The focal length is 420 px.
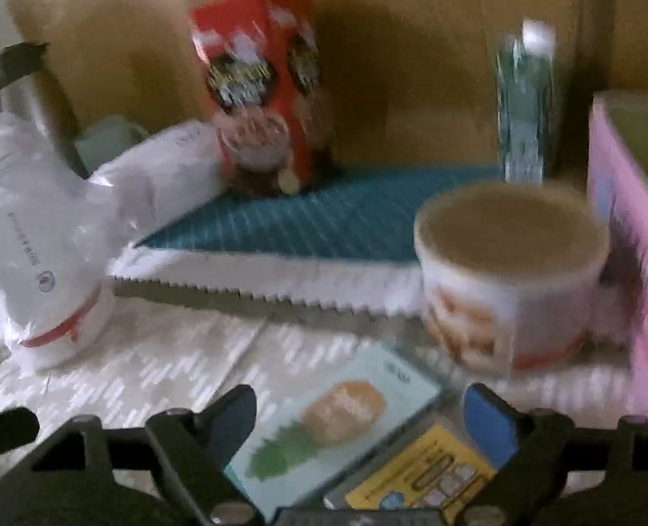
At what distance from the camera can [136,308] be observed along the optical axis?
0.934ft

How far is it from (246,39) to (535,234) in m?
0.287

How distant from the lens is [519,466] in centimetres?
6.4

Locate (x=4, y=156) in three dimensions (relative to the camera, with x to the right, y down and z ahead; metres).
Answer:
(-0.202, -0.070, 0.205)

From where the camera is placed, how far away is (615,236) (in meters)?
0.178

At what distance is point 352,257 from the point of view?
277 mm

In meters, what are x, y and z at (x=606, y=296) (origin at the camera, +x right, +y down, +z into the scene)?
(0.148, 0.016, 0.188)

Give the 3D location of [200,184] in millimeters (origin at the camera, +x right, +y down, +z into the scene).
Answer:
(-122, -79, 406)

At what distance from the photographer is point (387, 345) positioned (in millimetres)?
202

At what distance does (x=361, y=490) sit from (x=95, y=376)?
0.187 metres

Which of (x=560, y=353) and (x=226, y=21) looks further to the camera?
(x=226, y=21)

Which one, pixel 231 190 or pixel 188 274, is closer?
pixel 188 274

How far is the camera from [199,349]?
0.765 feet

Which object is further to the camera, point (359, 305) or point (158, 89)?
point (158, 89)

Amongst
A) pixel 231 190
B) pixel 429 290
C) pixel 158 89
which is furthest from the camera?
pixel 158 89

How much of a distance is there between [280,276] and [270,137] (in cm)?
15.4

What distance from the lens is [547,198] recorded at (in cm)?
18.1

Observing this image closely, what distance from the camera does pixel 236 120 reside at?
1.211 ft

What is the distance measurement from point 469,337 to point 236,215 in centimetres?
26.3

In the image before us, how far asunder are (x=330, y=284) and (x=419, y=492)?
145mm

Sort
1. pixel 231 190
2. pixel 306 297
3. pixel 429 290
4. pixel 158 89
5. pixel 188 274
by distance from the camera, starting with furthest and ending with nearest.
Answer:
pixel 158 89
pixel 231 190
pixel 188 274
pixel 306 297
pixel 429 290

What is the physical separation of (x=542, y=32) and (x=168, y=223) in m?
0.376

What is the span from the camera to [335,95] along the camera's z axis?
17.14 inches
